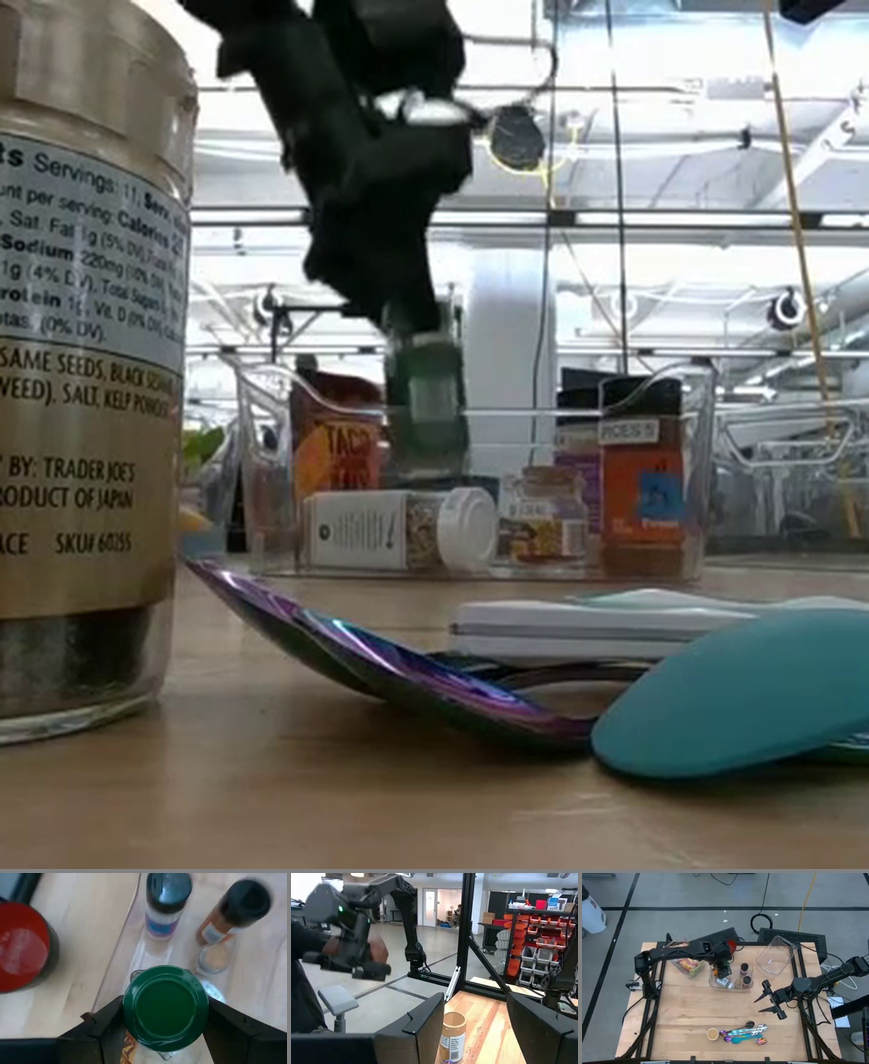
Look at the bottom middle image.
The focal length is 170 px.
For the tool to point directly at the sesame jar at (453, 1035), does it move up or down in the camera picture?
Answer:
Down.
Which way must you shift to be aligned with the sesame jar at (453, 1035): left or right?
Answer:
Left.
